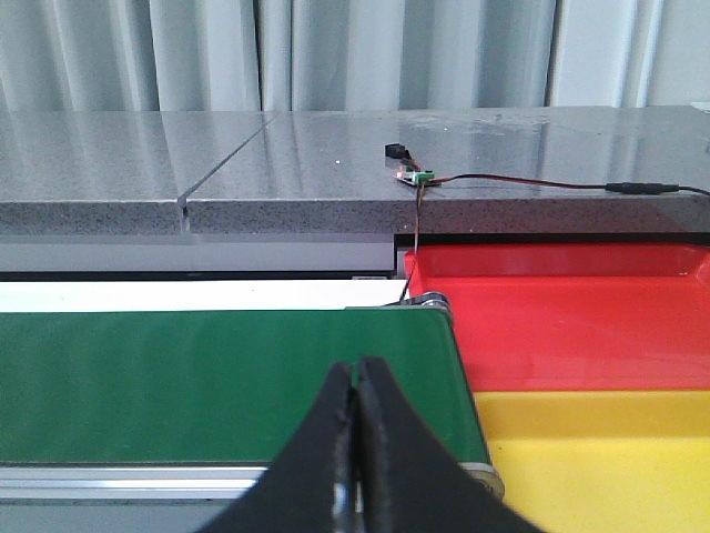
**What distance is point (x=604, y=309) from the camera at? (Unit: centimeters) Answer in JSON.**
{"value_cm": 53.1}

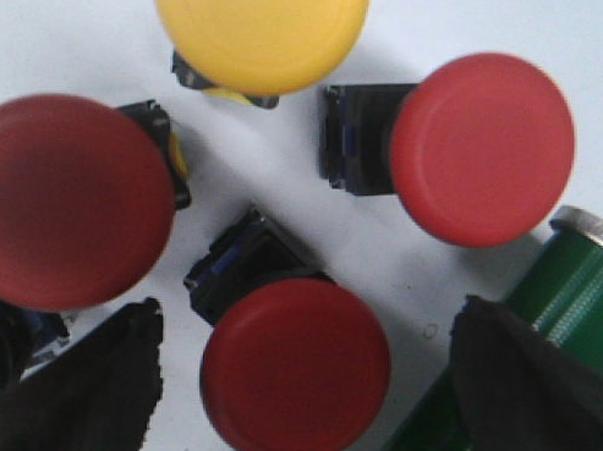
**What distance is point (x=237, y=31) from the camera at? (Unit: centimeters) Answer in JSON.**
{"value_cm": 10.3}

